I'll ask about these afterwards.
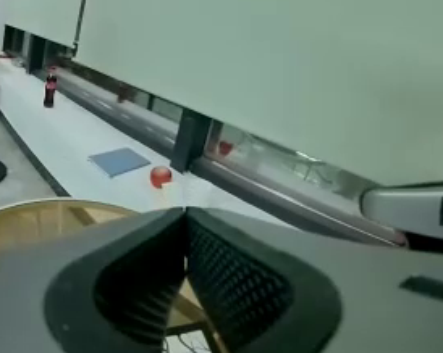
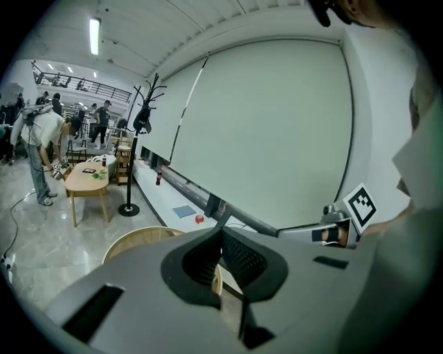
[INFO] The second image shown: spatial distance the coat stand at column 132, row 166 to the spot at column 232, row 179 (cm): 119.0
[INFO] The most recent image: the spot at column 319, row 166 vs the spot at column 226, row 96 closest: spot at column 319, row 166
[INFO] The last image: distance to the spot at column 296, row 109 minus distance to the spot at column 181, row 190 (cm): -79.5
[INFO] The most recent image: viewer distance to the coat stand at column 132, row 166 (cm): 102.5
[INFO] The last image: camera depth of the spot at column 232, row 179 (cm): 85.7
